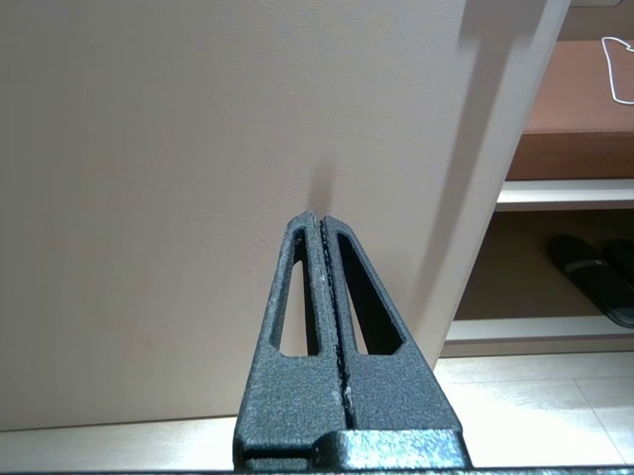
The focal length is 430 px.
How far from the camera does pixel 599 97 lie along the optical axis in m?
0.761

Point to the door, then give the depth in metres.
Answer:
[121, 164], 0.449 metres

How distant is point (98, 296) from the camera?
565mm

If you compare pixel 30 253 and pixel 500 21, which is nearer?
pixel 500 21

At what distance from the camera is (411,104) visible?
458 millimetres

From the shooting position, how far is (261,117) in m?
0.441

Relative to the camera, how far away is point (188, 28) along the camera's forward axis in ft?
1.240

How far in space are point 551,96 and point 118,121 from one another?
69.5cm

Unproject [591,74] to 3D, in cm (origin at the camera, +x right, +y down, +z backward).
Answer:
(50.4, -30.1, -84.2)

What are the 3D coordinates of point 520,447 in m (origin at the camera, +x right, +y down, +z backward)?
(0.373, 0.389, -0.818)

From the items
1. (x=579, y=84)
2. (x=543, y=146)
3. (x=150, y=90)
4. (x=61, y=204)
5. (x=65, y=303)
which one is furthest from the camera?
(x=579, y=84)

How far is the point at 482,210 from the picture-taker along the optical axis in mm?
566

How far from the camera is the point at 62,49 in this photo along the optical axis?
37.1cm

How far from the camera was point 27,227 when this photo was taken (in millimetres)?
480

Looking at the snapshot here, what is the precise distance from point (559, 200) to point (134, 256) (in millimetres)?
631

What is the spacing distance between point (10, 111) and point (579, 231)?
125.0 cm

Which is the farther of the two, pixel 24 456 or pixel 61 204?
pixel 24 456

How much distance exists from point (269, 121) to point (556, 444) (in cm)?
80.2
